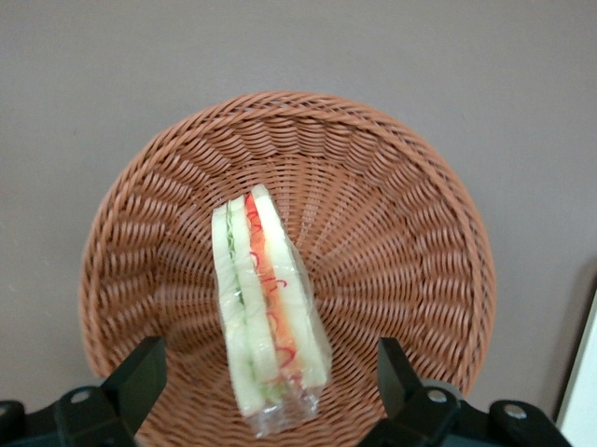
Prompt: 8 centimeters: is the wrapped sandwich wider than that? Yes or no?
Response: No.

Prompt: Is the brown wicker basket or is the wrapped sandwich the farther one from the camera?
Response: The brown wicker basket.

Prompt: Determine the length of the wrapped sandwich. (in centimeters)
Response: 15.5 centimeters.

